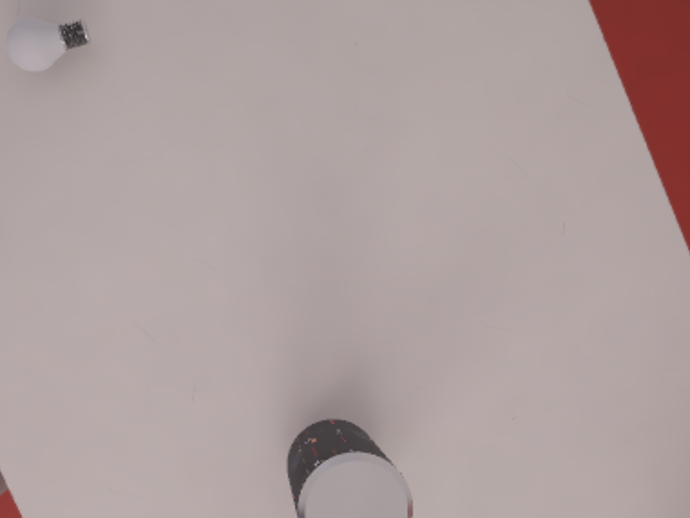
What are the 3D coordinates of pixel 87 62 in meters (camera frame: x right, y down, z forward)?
(-0.178, -0.135, 0.531)

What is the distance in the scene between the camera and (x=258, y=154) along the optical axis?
54.4 cm

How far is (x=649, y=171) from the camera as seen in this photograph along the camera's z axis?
22.86 inches

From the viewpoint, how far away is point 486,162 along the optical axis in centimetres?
56.5

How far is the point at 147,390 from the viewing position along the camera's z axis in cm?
52.6

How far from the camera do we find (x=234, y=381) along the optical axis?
535 millimetres

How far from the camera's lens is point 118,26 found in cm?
53.5

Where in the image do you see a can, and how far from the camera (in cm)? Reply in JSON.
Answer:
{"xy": [348, 495], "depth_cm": 42.0}

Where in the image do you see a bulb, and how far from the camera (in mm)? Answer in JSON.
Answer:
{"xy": [42, 42], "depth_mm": 499}

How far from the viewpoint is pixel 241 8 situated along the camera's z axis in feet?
1.794

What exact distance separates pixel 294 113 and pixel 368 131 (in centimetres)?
5.4

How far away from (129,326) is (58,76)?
17.9 centimetres

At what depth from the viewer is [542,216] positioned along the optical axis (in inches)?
22.40

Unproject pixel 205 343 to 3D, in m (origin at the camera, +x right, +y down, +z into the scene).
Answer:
(-0.099, 0.060, 0.533)
